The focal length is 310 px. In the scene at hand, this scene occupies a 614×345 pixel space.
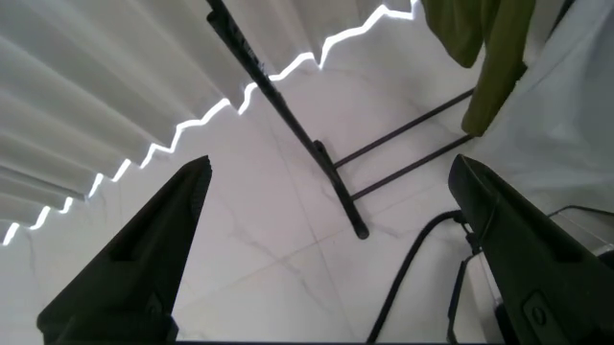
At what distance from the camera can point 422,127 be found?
43.75 inches

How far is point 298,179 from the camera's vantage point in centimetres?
119.7

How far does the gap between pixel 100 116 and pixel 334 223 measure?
3.423 ft

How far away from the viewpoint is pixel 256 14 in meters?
1.19

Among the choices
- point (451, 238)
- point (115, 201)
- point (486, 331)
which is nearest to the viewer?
point (486, 331)

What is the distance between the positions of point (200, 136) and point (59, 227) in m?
0.85

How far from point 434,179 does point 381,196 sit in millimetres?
180

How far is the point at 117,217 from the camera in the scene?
1.42 metres

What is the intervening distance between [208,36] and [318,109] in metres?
0.51

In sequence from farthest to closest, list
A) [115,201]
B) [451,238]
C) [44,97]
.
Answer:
1. [115,201]
2. [44,97]
3. [451,238]

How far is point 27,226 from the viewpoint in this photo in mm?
1571

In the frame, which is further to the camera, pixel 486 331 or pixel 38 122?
pixel 38 122

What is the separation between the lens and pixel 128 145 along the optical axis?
1.43 metres

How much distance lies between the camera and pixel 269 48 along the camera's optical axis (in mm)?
1332

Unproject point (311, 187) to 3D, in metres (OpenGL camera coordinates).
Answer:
(0.024, -0.049, -1.167)

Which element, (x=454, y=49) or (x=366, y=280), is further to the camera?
(x=366, y=280)

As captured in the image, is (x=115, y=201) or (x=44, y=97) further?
(x=115, y=201)

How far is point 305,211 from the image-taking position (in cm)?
113.3

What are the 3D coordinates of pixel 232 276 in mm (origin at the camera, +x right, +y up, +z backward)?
(-259, -367, -1116)

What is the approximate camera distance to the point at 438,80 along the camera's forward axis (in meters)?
1.17

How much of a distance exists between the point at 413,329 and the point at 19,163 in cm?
161.9

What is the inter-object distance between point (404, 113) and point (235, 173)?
0.71 metres

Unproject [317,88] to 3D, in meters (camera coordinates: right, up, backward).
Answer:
(0.053, 0.371, -1.344)
